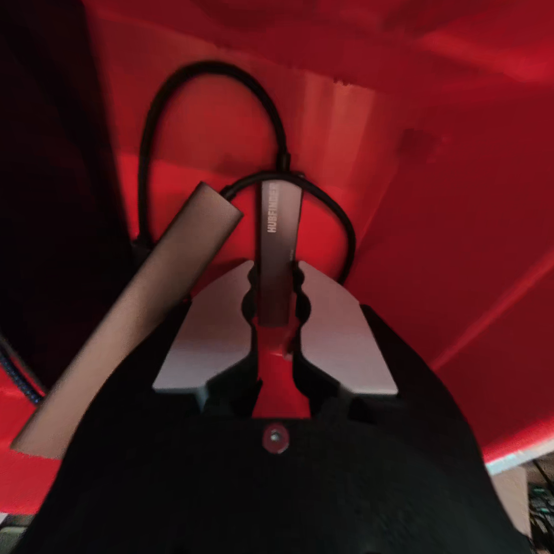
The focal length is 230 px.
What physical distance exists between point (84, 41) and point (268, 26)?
67mm

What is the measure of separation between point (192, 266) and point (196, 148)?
56 millimetres

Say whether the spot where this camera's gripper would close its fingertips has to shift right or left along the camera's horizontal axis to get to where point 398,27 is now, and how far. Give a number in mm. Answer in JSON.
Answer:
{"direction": "right", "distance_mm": 27}

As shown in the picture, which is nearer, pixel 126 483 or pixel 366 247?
pixel 126 483

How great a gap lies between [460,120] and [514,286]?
0.061 meters

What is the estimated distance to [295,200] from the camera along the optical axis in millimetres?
116

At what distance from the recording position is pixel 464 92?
7.3 cm

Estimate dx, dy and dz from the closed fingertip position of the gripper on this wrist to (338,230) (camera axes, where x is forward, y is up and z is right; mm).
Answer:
(-14, 19, 35)

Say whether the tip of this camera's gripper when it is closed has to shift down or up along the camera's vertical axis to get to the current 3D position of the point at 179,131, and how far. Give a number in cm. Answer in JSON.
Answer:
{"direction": "up", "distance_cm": 5.7}

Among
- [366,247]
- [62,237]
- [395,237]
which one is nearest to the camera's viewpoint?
[62,237]

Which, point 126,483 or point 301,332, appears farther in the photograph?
point 301,332

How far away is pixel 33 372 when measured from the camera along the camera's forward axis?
8.3cm

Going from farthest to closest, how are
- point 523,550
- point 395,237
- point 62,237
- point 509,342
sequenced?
point 395,237
point 62,237
point 509,342
point 523,550

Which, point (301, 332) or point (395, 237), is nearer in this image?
point (301, 332)

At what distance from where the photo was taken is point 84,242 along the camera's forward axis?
96mm

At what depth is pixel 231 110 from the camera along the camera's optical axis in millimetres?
98

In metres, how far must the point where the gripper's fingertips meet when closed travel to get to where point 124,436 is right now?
0.108

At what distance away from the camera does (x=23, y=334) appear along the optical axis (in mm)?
76

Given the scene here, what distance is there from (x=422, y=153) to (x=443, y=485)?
10.9 centimetres

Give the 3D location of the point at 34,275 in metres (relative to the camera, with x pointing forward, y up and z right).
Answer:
(0.076, 0.001, -0.079)

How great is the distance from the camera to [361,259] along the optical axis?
0.135 metres

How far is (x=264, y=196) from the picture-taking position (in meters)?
0.115

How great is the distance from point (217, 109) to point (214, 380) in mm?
105

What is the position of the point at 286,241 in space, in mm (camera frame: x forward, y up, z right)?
(128, 20, 6)

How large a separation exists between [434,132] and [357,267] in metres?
0.071

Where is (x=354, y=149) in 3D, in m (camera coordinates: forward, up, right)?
(0.107, 0.059, 0.036)

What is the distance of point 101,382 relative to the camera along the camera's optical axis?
0.297 feet
